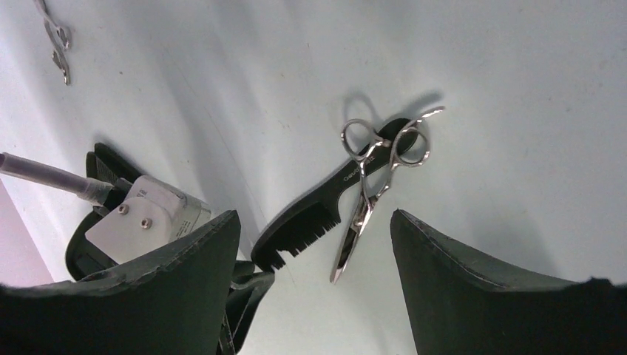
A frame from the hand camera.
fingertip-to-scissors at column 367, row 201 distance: 91 millimeters
